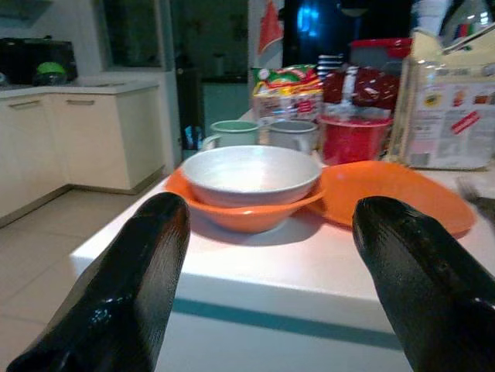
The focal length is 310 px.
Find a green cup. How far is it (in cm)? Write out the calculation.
Position in the image: (229, 132)
Edge pixels: (210, 135), (258, 130)
Span in the image = √((258 − 210)² + (135 − 130)²) = 48 px
True span ≈ 7.8 cm
Distance = focal length × true span ÷ span in the image = 310 × 7.8 ÷ 48 = 50.4 cm
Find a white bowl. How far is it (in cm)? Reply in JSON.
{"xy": [233, 176], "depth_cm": 41.7}
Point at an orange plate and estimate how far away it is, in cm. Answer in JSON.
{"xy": [349, 182], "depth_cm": 46.8}
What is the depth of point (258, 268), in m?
0.293
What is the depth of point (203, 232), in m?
0.354
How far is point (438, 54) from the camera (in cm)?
49.8
